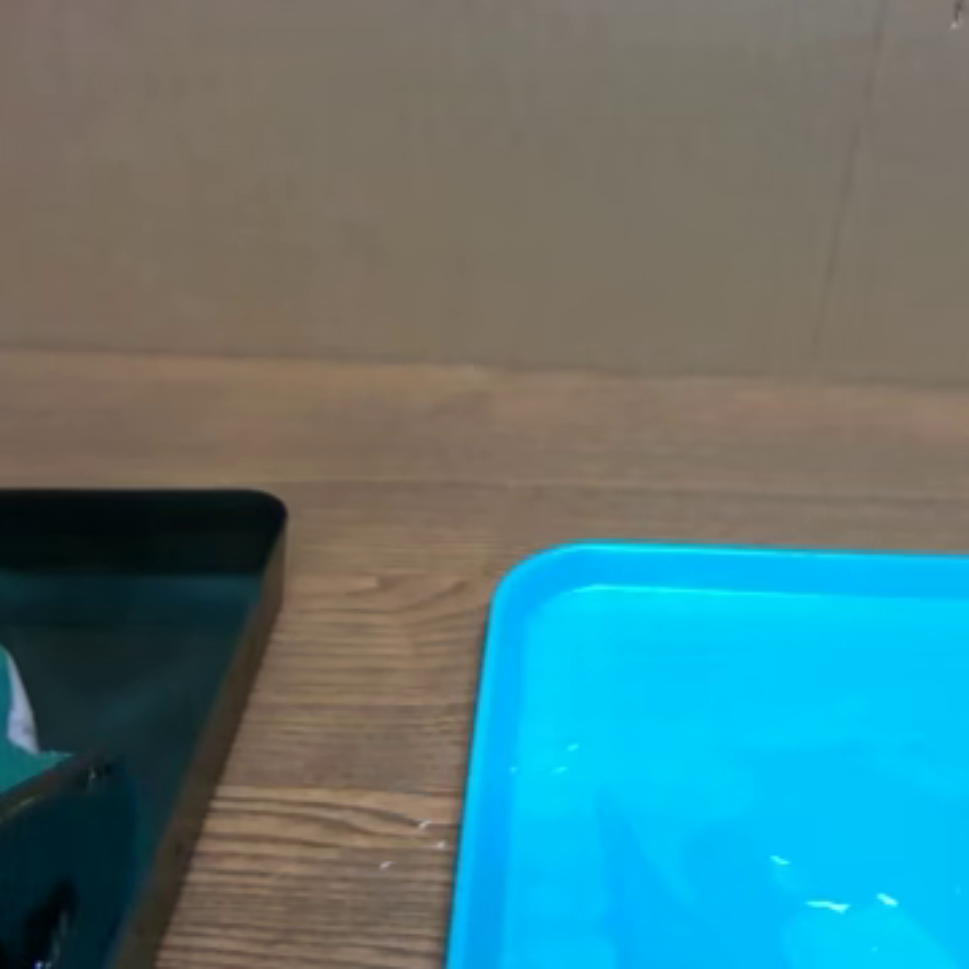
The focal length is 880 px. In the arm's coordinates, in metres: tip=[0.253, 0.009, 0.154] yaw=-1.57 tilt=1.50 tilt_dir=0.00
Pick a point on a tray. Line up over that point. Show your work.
Tray: at (114, 580)
Where the gripper would land: below the image
Error right in the image ≈ -0.194 m
Error up in the image ≈ 0.249 m
Image right, in the arm's axes = (cos(yaw), sin(yaw)) = (cos(-1.57), sin(-1.57)) = (0.001, -1.000)
Image up, in the arm's axes = (-sin(yaw), cos(yaw)) = (1.000, 0.001)
Move = error right × image right + error up × image up = -0.194 × (0.001, -1.000) + 0.249 × (1.000, 0.001) = (0.249, 0.194) m
Target = tip + move = (0.253, 0.009) + (0.249, 0.194) = (0.502, 0.203) m
Length of the move = √(0.249² + 0.194²) = 0.316 m
Lined up before the move (within 0.02 m)? 0.316 ≥ 0.02, so no
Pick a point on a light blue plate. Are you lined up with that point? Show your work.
Light blue plate: at (760, 711)
Where the gripper would land: below the image
Error right in the image ≈ 0.082 m
Error up in the image ≈ 0.181 m
Image right, in the arm's axes = (cos(yaw), sin(yaw)) = (cos(-1.57), sin(-1.57)) = (0.001, -1.000)
Image up, in the arm's axes = (-sin(yaw), cos(yaw)) = (1.000, 0.001)
Move = error right × image right + error up × image up = 0.082 × (0.001, -1.000) + 0.181 × (1.000, 0.001) = (0.181, -0.082) m
Target = tip + move = (0.253, 0.009) + (0.181, -0.082) = (0.434, -0.073) m
Length of the move = √(0.181² + (-0.082)²) = 0.199 m
Lined up (within 0.02 m)? 0.199 ≥ 0.02, so no
